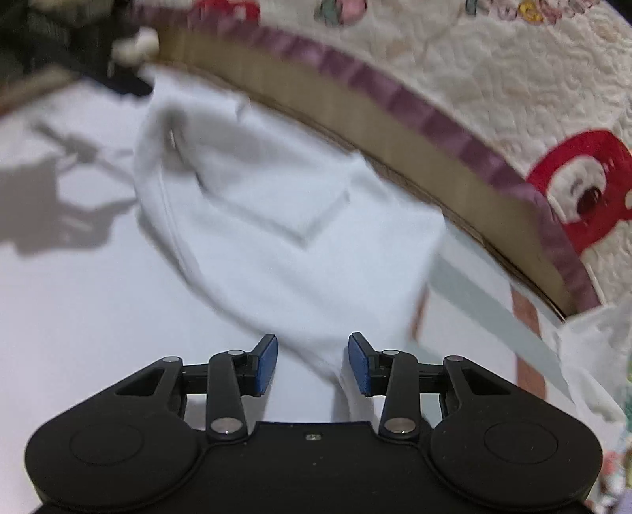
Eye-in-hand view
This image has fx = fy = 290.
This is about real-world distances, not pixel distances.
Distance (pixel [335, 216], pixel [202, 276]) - 13 centimetres
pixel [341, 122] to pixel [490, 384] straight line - 42 centimetres
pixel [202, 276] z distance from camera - 17 centimetres
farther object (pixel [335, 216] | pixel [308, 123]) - pixel [308, 123]
